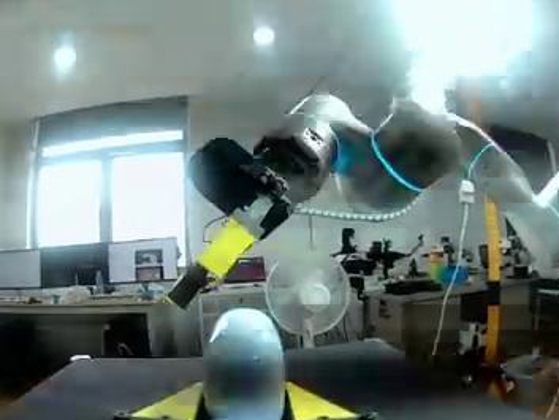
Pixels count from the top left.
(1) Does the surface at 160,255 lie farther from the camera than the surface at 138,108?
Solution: No.
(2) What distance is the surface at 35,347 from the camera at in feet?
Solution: 7.0ft.
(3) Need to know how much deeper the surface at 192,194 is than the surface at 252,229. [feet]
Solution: 8.5ft.
